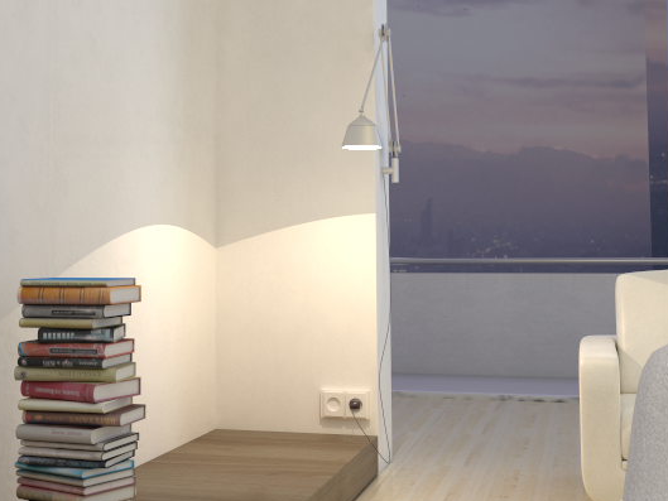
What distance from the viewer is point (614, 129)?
537 inches

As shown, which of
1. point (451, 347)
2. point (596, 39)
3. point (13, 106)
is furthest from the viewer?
point (596, 39)

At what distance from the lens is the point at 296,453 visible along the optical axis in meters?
4.30

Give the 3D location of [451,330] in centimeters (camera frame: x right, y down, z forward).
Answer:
(86, 58, 838)

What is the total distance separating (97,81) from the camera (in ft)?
12.0

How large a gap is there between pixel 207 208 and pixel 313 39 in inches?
34.0

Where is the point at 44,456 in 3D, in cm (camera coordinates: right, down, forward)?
(-70, 50, 271)

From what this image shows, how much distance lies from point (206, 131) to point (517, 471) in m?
1.95

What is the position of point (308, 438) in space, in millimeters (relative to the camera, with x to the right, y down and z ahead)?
(-107, 768, 4659)

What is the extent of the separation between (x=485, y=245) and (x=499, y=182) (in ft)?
2.44

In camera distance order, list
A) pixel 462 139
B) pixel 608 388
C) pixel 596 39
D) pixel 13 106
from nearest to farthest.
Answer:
1. pixel 13 106
2. pixel 608 388
3. pixel 462 139
4. pixel 596 39

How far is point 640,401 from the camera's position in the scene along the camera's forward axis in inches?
38.2

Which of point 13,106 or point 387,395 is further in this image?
point 387,395

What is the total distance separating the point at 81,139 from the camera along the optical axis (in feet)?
11.6

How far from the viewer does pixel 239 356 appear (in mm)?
4871

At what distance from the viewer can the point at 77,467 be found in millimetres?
2705

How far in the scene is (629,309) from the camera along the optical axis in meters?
4.59

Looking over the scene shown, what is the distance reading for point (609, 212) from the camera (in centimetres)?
1358

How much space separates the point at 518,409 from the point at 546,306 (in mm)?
1615

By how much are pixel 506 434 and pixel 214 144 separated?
7.21ft

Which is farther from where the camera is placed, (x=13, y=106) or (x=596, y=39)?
(x=596, y=39)

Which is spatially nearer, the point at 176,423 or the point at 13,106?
the point at 13,106

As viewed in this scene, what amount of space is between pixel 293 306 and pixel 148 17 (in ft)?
4.64
